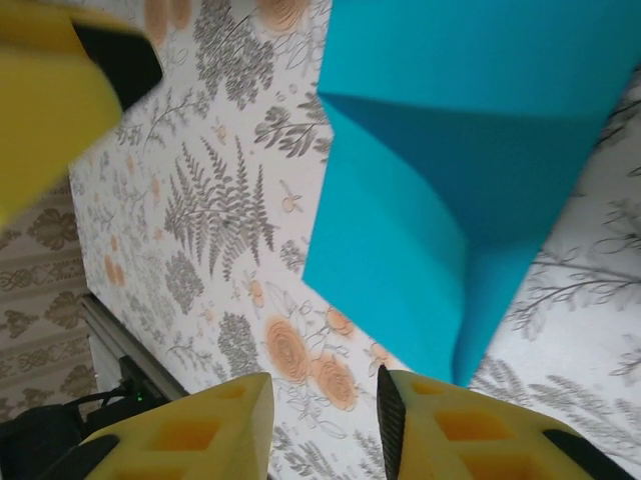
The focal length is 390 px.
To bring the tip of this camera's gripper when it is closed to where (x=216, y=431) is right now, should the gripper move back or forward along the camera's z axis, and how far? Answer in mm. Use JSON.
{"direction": "back", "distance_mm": 27}

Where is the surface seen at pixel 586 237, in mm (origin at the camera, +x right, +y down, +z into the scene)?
(76, -1, 112)

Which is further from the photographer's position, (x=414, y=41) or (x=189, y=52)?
(x=189, y=52)

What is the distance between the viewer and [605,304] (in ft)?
0.366

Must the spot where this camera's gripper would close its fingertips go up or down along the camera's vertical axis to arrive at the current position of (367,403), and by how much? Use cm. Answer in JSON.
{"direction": "down", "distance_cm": 4.6}

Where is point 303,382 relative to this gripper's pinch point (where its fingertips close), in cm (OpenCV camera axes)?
(-1.3, 4.8, 13.6)

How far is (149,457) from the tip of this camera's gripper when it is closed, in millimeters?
45

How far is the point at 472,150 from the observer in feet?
0.428

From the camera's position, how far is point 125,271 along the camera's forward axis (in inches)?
17.66

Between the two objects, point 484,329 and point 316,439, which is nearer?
point 484,329

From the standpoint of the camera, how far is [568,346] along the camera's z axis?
121mm

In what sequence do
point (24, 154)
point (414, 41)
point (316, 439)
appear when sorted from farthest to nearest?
point (316, 439)
point (414, 41)
point (24, 154)

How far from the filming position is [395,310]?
0.168 metres

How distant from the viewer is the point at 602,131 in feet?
0.344

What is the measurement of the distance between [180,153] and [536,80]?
245 millimetres

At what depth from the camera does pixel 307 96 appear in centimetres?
18.3

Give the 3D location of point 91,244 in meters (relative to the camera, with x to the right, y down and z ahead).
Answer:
(-0.325, 0.007, 0.544)

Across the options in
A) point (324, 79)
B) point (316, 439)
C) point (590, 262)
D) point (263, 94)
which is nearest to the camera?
point (590, 262)

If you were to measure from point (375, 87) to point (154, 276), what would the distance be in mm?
309

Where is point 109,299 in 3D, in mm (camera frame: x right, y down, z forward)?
(-290, 81, 526)

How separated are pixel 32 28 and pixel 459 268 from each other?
154 millimetres

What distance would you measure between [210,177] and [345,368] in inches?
6.00

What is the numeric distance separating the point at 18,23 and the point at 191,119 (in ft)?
0.521

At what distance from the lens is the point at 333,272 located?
0.632 feet

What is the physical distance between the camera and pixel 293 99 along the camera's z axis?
0.190 meters

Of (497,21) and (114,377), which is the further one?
(114,377)

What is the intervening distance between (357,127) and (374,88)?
1.7 centimetres
